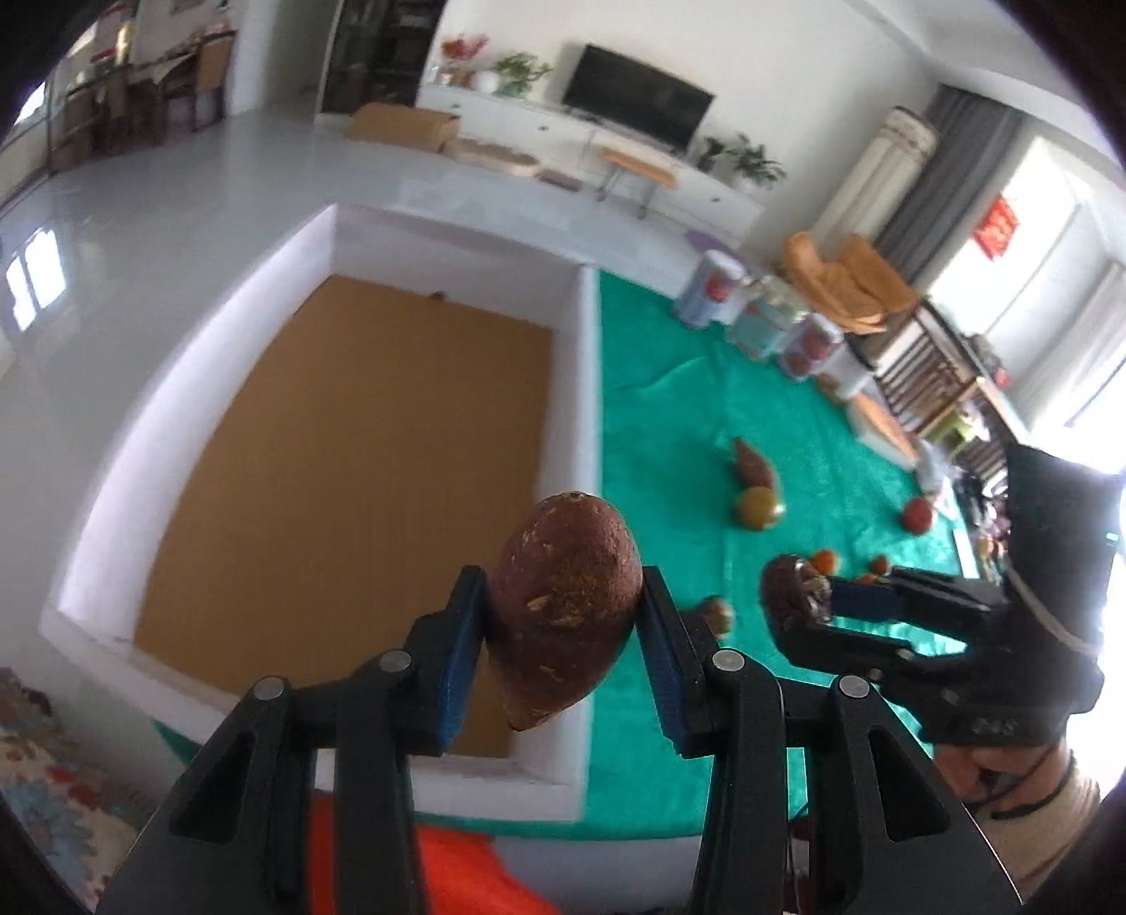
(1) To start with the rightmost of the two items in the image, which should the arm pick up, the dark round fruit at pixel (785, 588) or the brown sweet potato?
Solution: The dark round fruit
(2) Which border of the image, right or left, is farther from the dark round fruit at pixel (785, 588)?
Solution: Left
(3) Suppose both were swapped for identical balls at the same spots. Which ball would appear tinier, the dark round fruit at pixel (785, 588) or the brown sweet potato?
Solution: The dark round fruit
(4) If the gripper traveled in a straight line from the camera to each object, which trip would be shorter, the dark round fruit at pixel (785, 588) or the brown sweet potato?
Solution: The brown sweet potato
